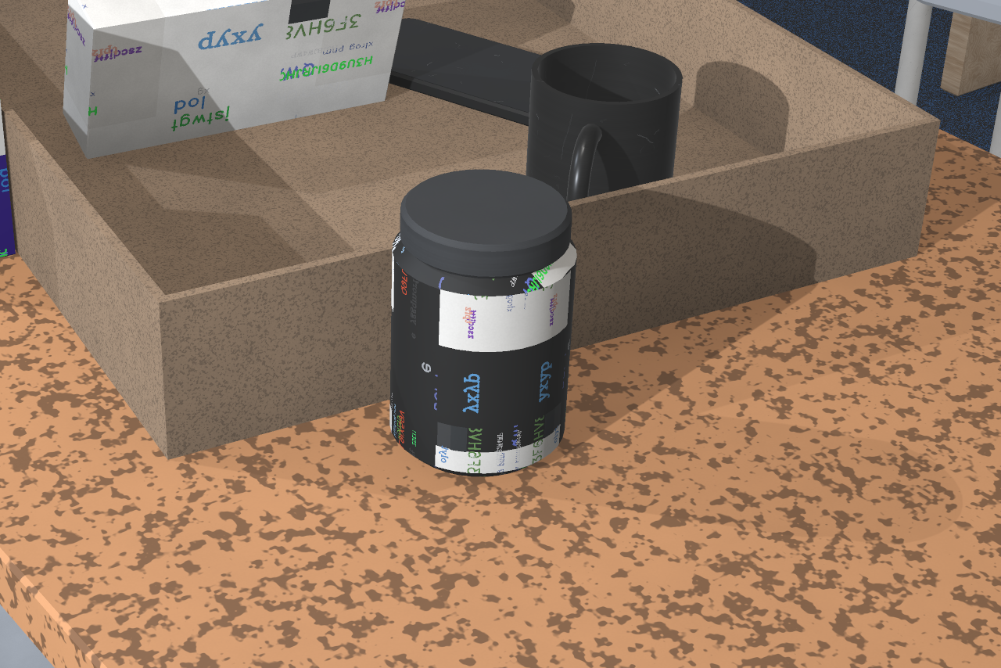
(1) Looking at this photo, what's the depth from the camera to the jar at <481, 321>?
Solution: 29.9 inches.
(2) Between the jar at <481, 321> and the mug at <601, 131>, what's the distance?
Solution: 7.8 inches.
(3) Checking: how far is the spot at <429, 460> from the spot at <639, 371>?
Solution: 5.0 inches.
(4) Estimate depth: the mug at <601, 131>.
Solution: 36.5 inches.
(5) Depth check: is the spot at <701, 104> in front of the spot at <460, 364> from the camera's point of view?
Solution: No.
